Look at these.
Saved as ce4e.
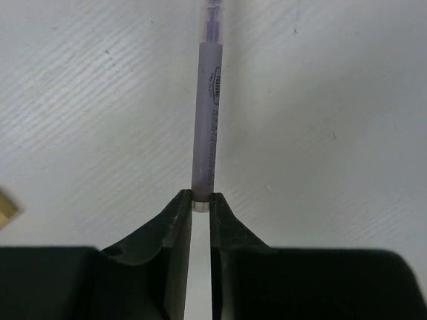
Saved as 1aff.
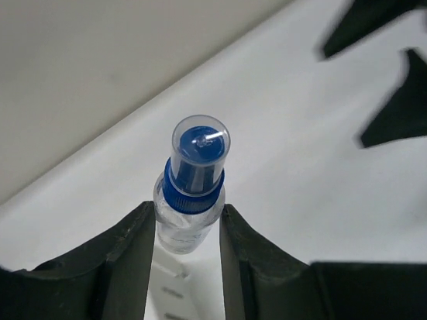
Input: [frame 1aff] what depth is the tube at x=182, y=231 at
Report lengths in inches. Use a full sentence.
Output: The camera is separated from the tube at x=182, y=231 by 5.4 in.
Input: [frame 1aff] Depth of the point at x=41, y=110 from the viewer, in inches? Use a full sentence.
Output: Relative to the camera, the point at x=41, y=110 sits at a depth of 21.3 in.
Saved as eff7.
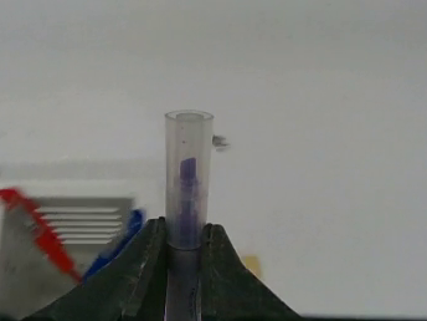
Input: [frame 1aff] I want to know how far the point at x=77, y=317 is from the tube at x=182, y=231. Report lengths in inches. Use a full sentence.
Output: Between the point at x=77, y=317 and the tube at x=182, y=231, the distance is 3.3 in.
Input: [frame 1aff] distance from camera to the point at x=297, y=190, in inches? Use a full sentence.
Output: The z-distance from the camera to the point at x=297, y=190 is 16.2 in.
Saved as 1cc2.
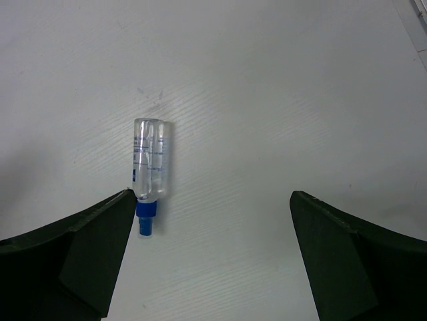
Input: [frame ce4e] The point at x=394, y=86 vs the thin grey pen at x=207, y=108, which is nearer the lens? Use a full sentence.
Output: The nearer to the camera, of the point at x=394, y=86 and the thin grey pen at x=207, y=108, is the thin grey pen at x=207, y=108.
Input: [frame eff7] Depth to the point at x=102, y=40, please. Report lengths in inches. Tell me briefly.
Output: The point at x=102, y=40 sits 19.0 in from the camera.
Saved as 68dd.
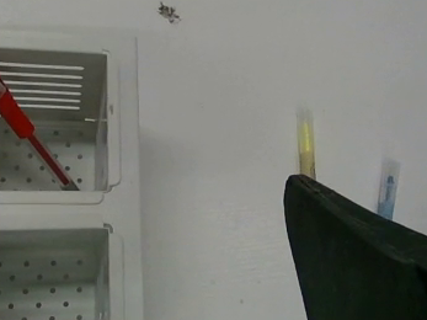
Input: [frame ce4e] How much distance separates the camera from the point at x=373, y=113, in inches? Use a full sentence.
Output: The range from the camera to the point at x=373, y=113 is 7.1 in.
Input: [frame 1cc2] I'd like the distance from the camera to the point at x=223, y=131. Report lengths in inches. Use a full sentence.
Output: From the lens, the point at x=223, y=131 is about 11.2 in away.
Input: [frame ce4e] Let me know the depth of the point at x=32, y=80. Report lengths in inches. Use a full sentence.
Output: In camera coordinates, the point at x=32, y=80 has a depth of 6.4 in.
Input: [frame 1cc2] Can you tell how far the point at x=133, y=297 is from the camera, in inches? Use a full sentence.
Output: The camera sees the point at x=133, y=297 at a depth of 12.5 in.
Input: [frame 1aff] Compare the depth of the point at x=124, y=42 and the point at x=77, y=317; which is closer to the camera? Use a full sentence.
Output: Between the point at x=77, y=317 and the point at x=124, y=42, the nearer to the camera turns out to be the point at x=77, y=317.
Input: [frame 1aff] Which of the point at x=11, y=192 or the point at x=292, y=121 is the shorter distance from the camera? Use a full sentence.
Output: Between the point at x=11, y=192 and the point at x=292, y=121, the one closer to the camera is the point at x=292, y=121.
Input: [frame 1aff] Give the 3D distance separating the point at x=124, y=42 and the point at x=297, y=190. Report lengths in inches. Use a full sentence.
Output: The point at x=124, y=42 and the point at x=297, y=190 sit about 15.6 in from each other.
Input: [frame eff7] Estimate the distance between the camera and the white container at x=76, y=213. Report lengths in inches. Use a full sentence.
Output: The white container at x=76, y=213 lies at roughly 11.4 in from the camera.
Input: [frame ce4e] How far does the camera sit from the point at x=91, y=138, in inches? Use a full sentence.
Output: The z-distance from the camera to the point at x=91, y=138 is 6.9 in.
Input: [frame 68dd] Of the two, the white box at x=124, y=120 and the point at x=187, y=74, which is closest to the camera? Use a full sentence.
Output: When the white box at x=124, y=120 and the point at x=187, y=74 are compared by distance to the camera, the closer is the white box at x=124, y=120.
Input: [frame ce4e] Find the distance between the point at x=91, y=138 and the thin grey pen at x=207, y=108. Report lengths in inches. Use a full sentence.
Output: The distance from the point at x=91, y=138 to the thin grey pen at x=207, y=108 is 3.2 in.
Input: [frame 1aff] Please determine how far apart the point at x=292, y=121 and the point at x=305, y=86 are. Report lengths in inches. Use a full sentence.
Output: The segment joining the point at x=292, y=121 and the point at x=305, y=86 has a length of 3.0 in.
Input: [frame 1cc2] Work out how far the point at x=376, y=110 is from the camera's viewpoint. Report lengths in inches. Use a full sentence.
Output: By my estimate, the point at x=376, y=110 is 9.8 in from the camera.
